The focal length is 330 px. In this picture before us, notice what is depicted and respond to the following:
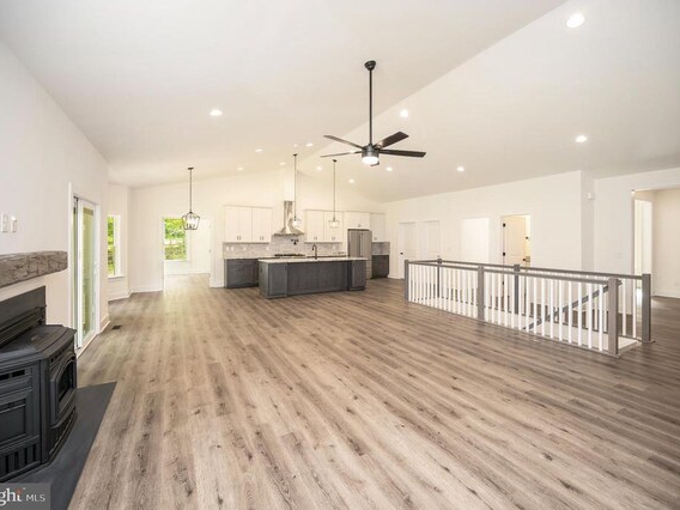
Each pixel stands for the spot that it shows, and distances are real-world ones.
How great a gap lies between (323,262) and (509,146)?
16.6 ft

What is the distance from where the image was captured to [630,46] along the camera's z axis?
3.31 metres

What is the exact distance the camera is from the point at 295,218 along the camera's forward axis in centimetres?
962

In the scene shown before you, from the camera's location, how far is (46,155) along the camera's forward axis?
3101 millimetres

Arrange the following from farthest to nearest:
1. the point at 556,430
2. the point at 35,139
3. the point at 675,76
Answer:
the point at 675,76, the point at 35,139, the point at 556,430

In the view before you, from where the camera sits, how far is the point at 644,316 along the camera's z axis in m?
4.30

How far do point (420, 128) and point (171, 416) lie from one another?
5810 millimetres

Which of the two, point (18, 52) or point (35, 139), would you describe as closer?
point (18, 52)

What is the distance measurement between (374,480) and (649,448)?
187 centimetres

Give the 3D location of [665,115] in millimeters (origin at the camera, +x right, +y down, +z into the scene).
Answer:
(4352, -1864, 4264)

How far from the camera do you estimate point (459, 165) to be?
293 inches

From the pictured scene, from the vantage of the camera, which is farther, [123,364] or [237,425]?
[123,364]

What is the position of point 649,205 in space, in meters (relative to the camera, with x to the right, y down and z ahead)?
(7.47, -1.20, 7.70)

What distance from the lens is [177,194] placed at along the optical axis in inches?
377

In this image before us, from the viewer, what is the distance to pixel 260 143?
245 inches

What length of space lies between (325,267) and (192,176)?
4.26m

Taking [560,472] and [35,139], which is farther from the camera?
[35,139]

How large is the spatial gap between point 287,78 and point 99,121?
2.25 m

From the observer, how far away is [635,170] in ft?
20.1

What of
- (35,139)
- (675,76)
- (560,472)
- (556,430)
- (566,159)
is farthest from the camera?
(566,159)

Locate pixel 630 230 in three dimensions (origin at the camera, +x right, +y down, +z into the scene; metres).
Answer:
(5.75, -0.48, 6.33)

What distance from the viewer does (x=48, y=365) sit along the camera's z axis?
2.14 metres

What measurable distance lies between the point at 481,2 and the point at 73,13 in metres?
2.96
